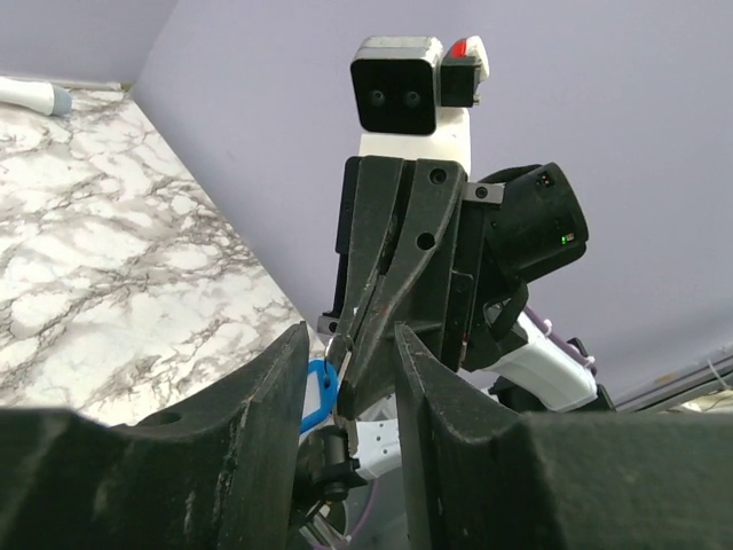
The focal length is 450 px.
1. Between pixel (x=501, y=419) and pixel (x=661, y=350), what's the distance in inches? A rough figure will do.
About 30 inches.
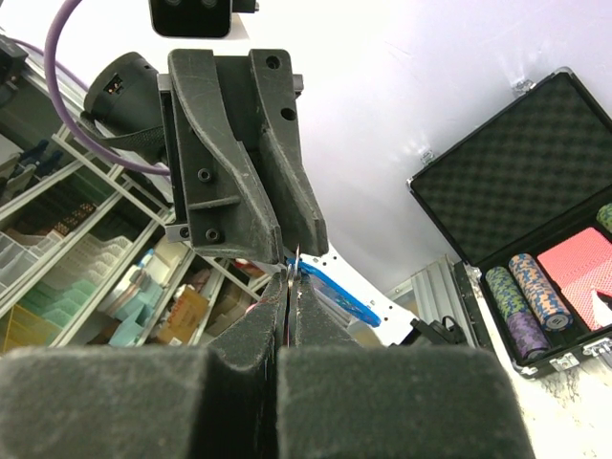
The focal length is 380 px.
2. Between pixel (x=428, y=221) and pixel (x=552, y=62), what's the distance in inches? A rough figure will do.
About 13 inches.
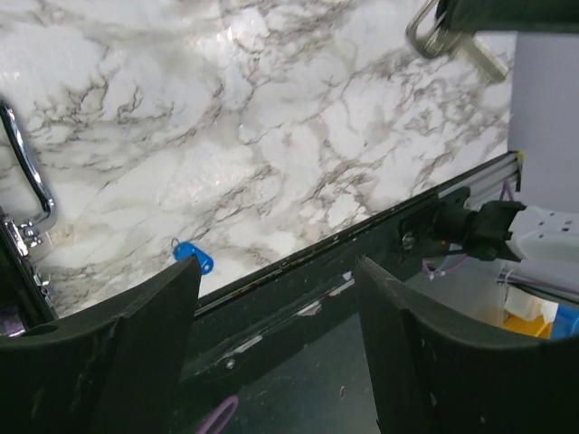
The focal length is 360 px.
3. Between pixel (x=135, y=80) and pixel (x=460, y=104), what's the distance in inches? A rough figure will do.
About 20 inches.
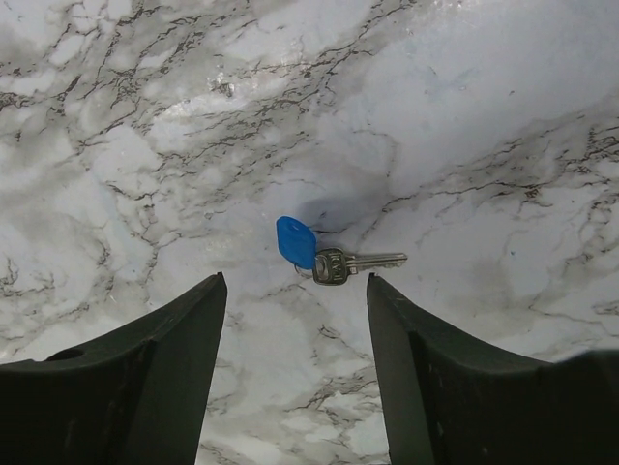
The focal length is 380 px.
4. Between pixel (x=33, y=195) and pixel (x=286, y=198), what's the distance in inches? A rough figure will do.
About 6 inches.
